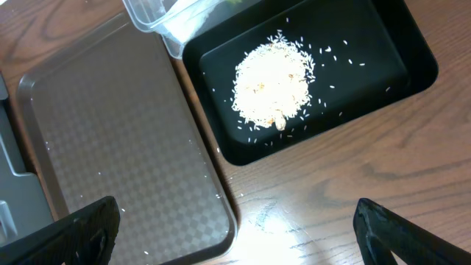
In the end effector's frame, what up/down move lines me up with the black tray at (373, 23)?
Go 7.2 centimeters up.

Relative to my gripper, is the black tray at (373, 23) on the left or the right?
That's right.

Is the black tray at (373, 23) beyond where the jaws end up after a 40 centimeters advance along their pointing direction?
Nope

